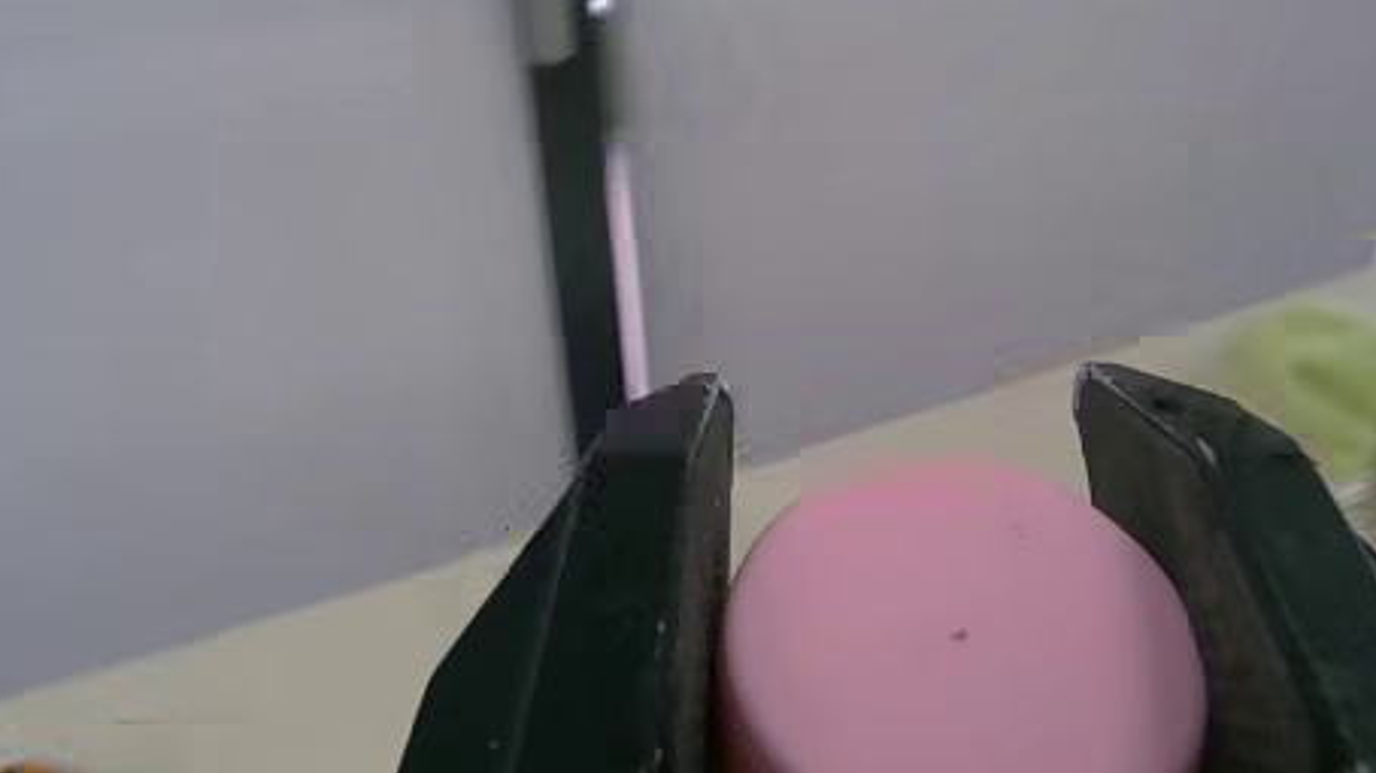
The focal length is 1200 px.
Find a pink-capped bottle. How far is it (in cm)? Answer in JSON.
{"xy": [965, 680], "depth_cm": 7.2}
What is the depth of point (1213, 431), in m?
0.08
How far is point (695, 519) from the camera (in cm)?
7.4
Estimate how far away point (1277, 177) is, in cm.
97.4
